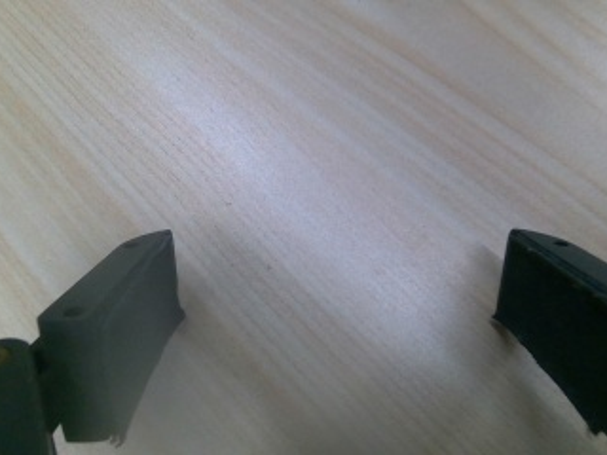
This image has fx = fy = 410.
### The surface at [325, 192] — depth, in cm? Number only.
11.3

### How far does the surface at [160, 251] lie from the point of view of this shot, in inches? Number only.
3.3

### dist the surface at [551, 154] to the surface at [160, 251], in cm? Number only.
10.5

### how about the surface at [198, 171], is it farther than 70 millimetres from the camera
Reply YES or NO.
YES.

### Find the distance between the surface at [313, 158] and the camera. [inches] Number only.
4.5

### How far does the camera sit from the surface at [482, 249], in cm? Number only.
10.7

